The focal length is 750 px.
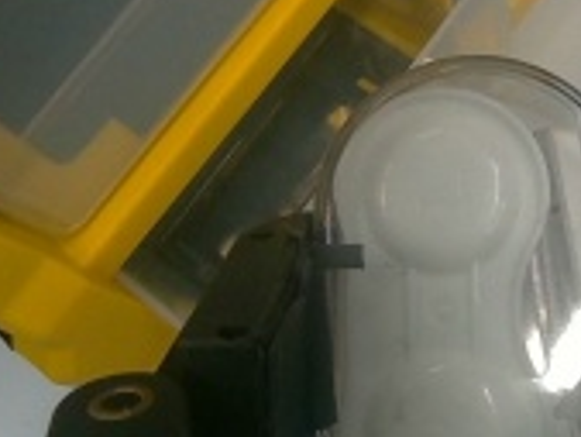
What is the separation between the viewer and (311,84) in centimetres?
27.7

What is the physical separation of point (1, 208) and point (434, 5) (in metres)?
0.139

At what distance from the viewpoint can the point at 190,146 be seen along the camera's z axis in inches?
6.64

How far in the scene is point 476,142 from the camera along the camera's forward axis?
82 mm

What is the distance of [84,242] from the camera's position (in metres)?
0.164

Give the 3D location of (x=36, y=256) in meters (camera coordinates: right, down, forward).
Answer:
(-0.047, 0.007, 0.148)

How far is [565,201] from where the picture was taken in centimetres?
8.2

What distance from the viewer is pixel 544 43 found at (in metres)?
0.173

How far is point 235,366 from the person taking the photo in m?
0.070

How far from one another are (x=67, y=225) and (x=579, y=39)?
0.121 meters

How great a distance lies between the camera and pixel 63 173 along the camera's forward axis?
0.159 m

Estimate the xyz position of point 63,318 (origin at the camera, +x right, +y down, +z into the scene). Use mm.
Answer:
(-45, 20, 157)

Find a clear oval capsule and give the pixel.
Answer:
(472, 311)
